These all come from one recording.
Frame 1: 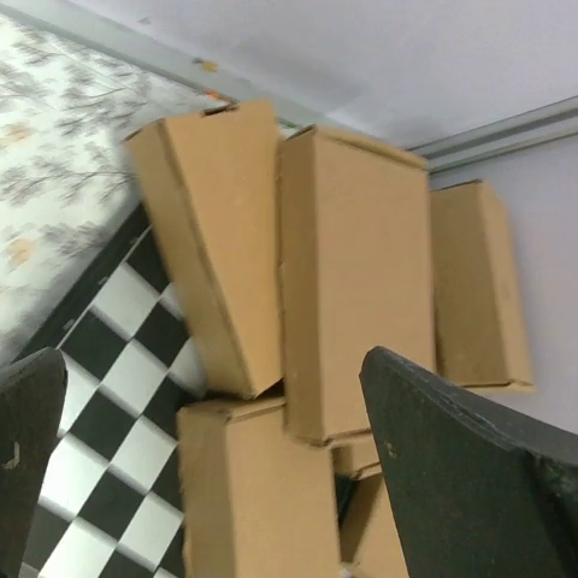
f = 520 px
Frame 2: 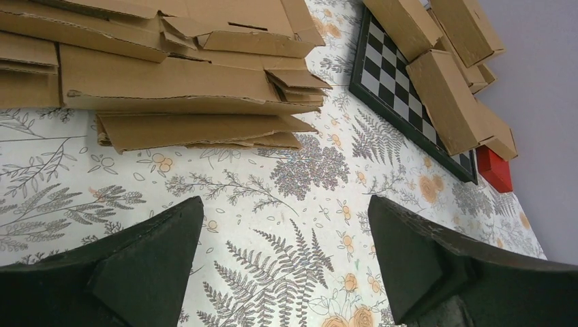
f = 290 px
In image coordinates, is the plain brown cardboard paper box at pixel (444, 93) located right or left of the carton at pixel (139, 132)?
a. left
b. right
b
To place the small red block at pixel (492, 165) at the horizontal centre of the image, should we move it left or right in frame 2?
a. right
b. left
b
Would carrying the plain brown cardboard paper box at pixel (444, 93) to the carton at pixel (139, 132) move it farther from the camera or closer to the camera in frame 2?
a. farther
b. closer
b
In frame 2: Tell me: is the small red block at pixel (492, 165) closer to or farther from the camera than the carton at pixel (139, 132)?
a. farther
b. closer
a
